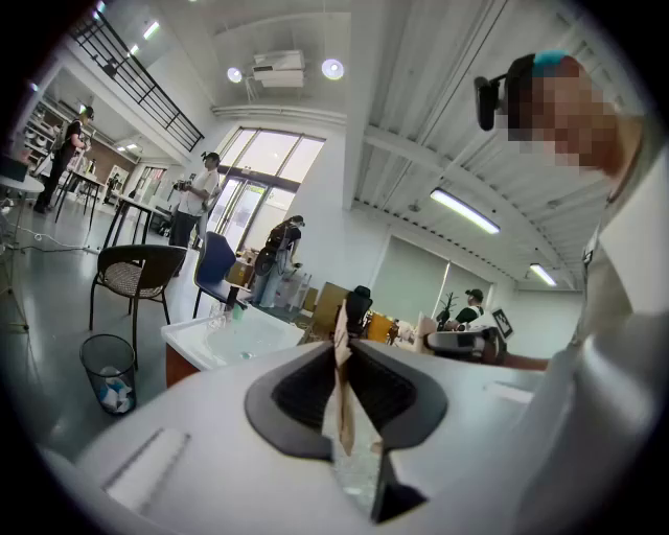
Please report the distance between the lens and the point at x=312, y=242. [meters]
3.35 m
Please report the distance between the lens and the point at x=425, y=302. [meters]
3.36 m
Please report the distance between the lens and the point at x=261, y=238. [meters]
3.59 m
Please report the distance between the lens and the point at x=377, y=253. [meters]
3.36 m
Please report the distance between the lens and the point at x=352, y=202. [meters]
3.34 m
Please report the distance between the lens and the point at x=395, y=152. [meters]
1.48 m
Can you estimate how far the point at x=425, y=302 is from the point at x=352, y=202, in meters?
2.86 m
What is the depth value of the point at x=337, y=274, in meters?
3.32 m
